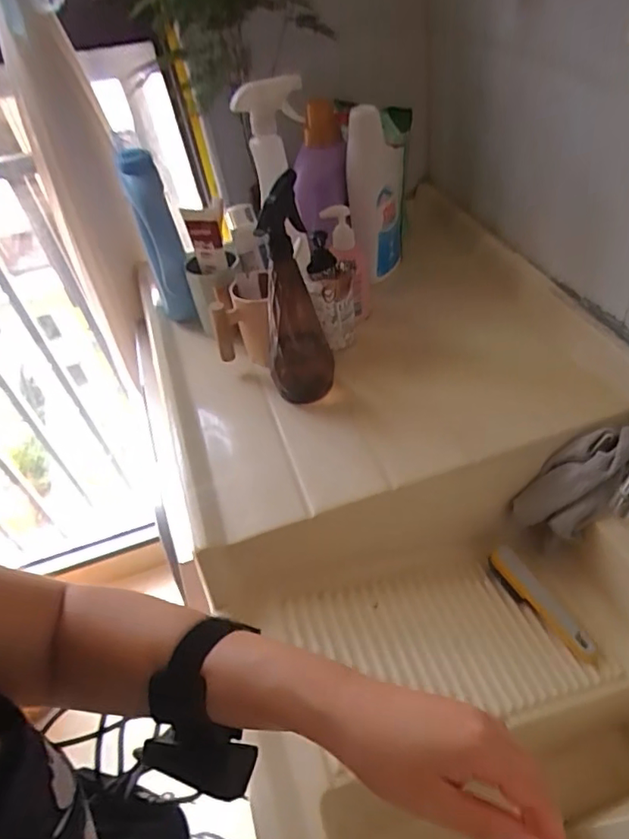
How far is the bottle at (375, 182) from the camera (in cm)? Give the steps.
Edges: (372, 105), (372, 282)
True size ≈ 27.0 cm
Size in the image = 282 - 105 = 177 px
Focal length ≈ 550 px
Distance = focal length · true size / size in the image = 550 · 27.0 / 177 = 83.9 cm
